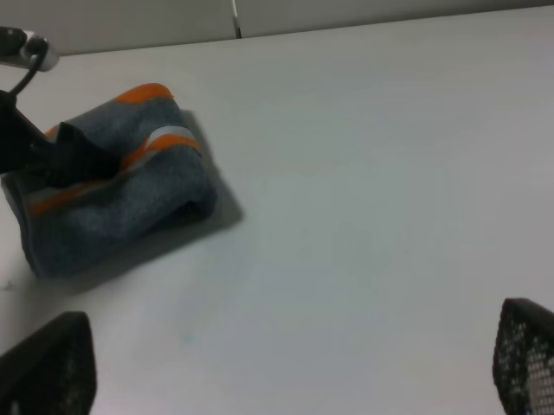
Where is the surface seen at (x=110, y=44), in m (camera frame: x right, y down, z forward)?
(-0.228, -0.221, 0.719)

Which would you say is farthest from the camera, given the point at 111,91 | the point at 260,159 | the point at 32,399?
the point at 111,91

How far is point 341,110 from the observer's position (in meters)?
0.57

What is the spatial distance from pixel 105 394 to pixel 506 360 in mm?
332

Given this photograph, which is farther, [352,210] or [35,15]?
[35,15]

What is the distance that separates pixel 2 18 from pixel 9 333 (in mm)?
460

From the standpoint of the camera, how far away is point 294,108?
57.9 cm

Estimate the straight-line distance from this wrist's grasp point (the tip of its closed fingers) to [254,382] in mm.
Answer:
278

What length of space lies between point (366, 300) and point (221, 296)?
11.7cm

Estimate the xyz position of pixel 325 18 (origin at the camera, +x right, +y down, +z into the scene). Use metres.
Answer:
(0.060, -0.246, 0.689)

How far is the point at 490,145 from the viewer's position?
50.9cm

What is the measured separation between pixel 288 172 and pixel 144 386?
0.769ft

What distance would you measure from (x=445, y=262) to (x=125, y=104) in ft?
1.12

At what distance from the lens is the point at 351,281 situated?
426mm

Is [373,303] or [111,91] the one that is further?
[111,91]

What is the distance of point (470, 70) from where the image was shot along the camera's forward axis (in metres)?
0.59

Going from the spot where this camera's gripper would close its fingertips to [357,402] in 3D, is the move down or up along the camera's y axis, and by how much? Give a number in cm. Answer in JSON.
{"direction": "down", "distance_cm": 10.3}

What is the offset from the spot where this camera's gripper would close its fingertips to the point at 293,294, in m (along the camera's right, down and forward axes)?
(0.009, 0.039, 0.303)

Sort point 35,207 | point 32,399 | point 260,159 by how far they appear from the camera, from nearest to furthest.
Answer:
point 32,399 → point 35,207 → point 260,159

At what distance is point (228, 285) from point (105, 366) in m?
0.11

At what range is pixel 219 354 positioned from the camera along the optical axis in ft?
1.30

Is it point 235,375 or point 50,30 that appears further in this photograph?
point 50,30

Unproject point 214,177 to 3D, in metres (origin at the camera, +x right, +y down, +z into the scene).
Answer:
(-0.064, -0.030, 0.520)

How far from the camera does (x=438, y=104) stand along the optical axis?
21.92 inches

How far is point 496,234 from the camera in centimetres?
44.1

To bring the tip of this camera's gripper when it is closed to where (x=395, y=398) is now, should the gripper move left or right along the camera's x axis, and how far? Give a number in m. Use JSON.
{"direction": "right", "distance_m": 0.077}

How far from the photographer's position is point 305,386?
0.38 metres
